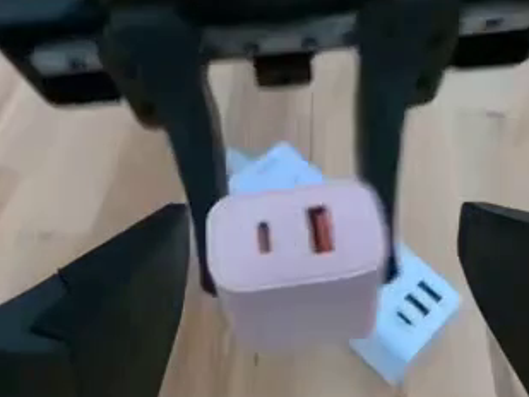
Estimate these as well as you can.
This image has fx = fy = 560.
1. Any idea how wide the pale pink USB charger near (295, 238) is? Reply in plain English.
The width across the pale pink USB charger near (295, 238) works out to 0.040 m.
2. Of the pale pink USB charger near (295, 238) and the plug near (422, 300), which lies nearer to the camera? Reply in plain English.
Out of the pale pink USB charger near (295, 238) and the plug near (422, 300), closest to the camera is the pale pink USB charger.
3. The plug near (422, 300) is how far from the pale pink USB charger near (295, 238)? Reply in plain English.
The estimated distance from the plug near (422, 300) to the pale pink USB charger near (295, 238) is 0.156 m.
